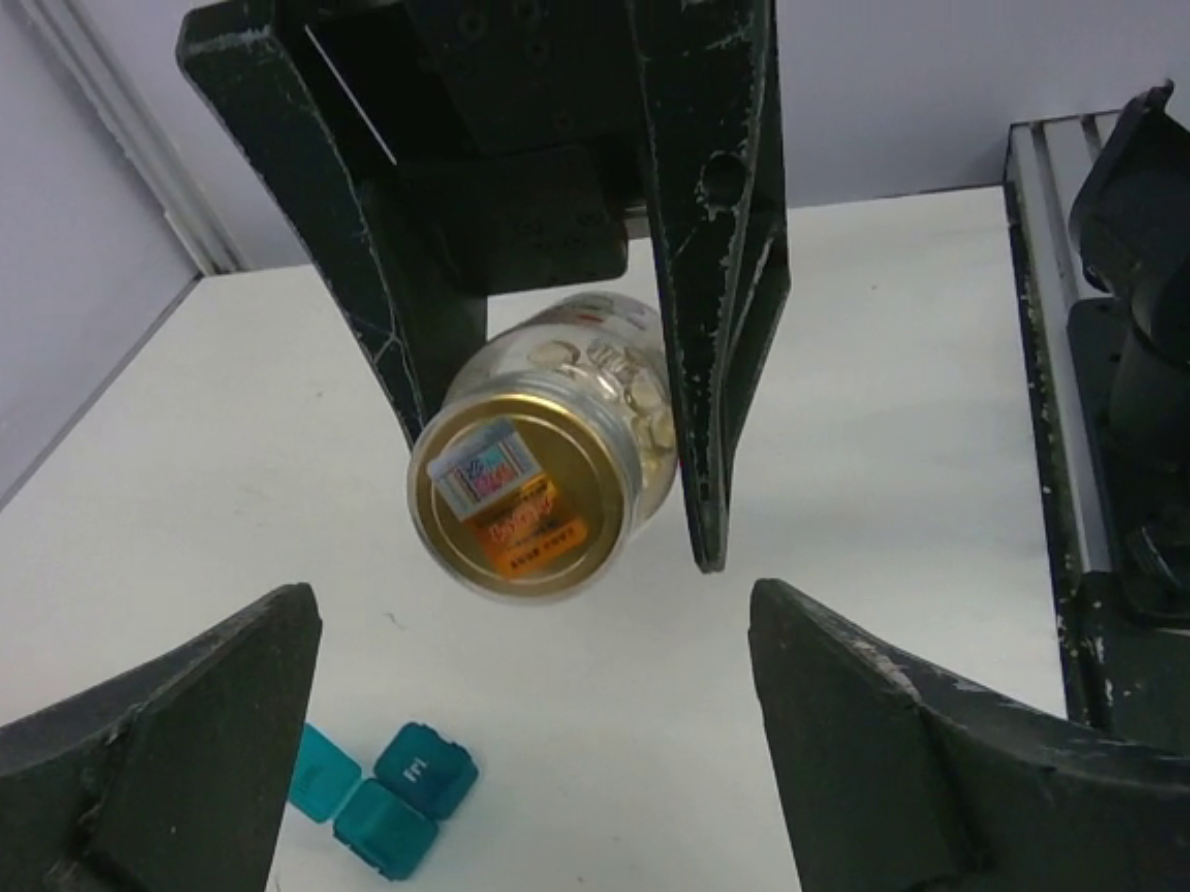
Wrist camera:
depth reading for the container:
0.13 m
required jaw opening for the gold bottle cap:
0.04 m
